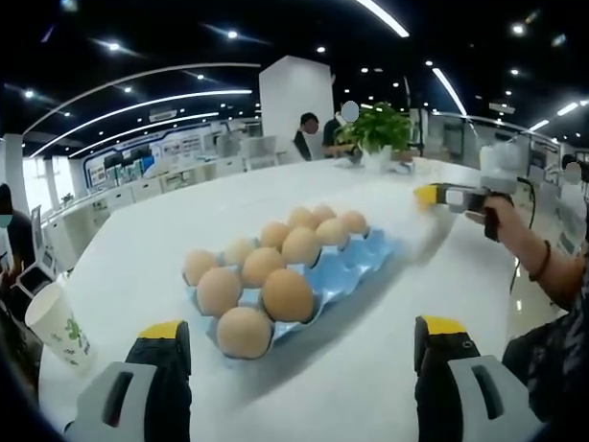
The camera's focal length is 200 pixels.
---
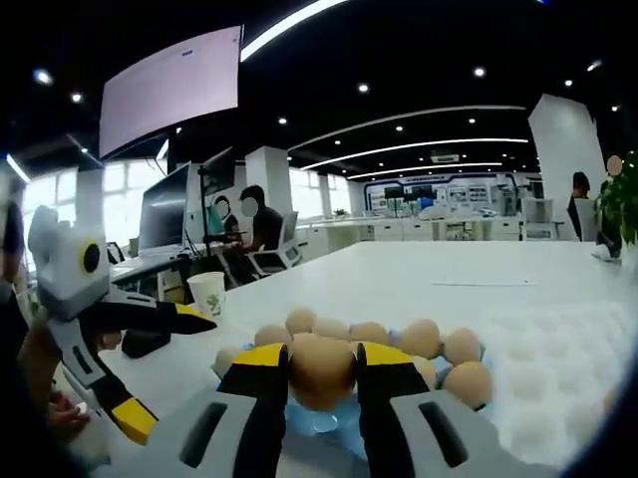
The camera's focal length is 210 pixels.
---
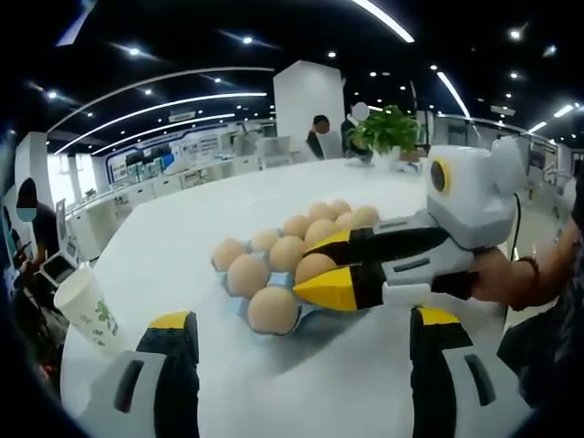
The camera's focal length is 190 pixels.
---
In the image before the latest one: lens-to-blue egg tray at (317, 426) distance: 10.3 centimetres
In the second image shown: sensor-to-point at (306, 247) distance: 353.4 centimetres
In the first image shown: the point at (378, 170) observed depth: 91.4 centimetres
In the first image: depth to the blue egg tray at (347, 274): 18.9 centimetres
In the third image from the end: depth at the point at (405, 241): 29.0 centimetres
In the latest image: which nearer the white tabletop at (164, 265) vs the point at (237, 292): the point at (237, 292)
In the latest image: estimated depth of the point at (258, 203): 51.9 centimetres
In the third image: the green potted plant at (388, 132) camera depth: 75.8 centimetres
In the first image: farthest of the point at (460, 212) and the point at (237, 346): the point at (460, 212)
